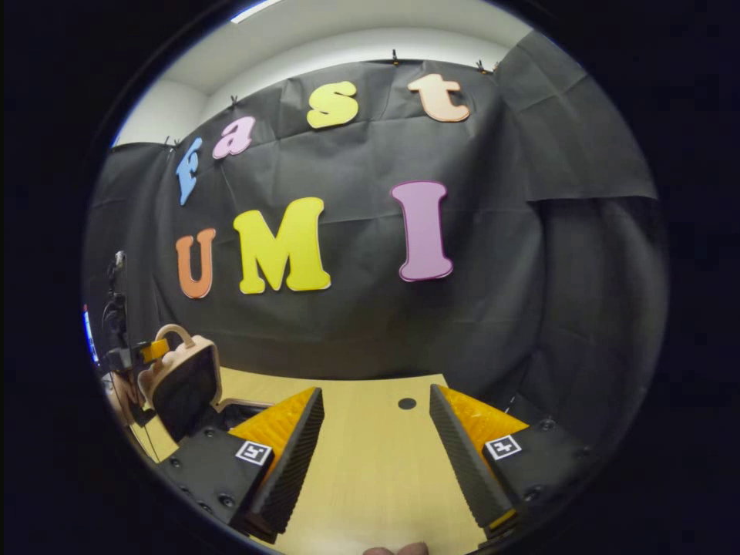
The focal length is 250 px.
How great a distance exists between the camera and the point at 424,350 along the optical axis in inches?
30.06

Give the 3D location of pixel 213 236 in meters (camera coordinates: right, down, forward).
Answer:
(-0.561, -0.184, 0.784)

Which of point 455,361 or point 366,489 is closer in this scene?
point 366,489

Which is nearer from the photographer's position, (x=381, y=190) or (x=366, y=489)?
(x=366, y=489)

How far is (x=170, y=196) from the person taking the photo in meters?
0.77

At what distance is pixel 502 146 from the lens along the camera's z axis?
649 mm

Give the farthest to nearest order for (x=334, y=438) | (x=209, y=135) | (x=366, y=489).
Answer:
(x=209, y=135) > (x=334, y=438) > (x=366, y=489)

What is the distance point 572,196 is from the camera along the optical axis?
0.51 meters

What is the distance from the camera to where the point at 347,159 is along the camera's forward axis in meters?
0.70

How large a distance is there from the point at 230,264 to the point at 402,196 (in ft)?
2.05

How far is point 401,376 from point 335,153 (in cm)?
85.0

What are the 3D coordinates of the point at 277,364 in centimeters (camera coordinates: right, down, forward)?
(-33.9, 34.9, 82.4)

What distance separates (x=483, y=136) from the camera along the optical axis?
2.091ft

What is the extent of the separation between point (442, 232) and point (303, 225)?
41.1cm

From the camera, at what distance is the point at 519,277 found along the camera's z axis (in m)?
0.70

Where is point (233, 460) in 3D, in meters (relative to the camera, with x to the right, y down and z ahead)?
(-0.049, 0.070, 0.055)

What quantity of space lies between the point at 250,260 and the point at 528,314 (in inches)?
37.46

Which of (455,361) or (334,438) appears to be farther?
(455,361)

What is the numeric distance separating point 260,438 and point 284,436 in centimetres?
1.1

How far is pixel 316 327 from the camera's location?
776 millimetres

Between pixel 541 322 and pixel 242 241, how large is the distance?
3.526ft

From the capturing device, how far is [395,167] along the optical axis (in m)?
0.69

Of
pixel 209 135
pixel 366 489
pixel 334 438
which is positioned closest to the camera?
pixel 366 489
